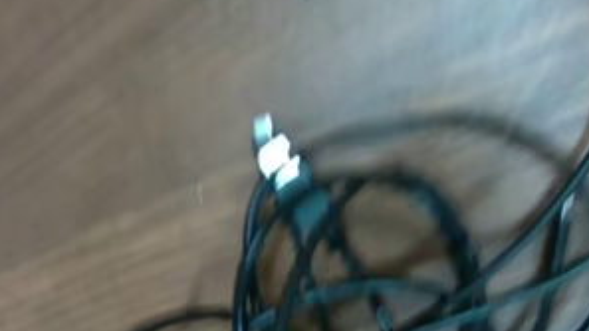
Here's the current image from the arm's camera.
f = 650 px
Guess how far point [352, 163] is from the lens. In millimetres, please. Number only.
257
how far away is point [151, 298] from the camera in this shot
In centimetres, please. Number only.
28.2
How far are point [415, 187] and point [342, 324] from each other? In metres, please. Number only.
0.064
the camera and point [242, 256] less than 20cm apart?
No.
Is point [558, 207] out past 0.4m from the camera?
No.
